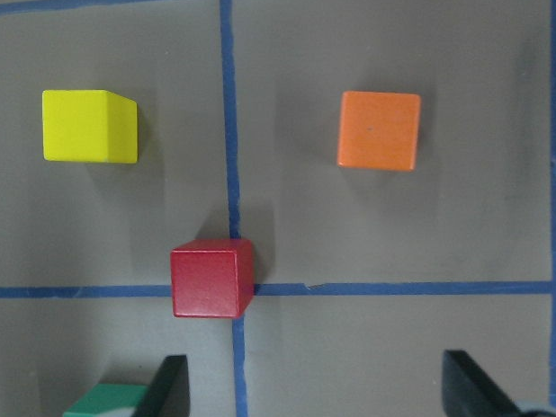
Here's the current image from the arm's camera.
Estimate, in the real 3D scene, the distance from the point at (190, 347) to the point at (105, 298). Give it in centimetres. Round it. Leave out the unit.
8
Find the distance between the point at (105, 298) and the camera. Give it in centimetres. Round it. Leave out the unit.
35
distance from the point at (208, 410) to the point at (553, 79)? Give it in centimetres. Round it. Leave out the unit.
37
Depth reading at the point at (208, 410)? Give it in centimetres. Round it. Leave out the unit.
35
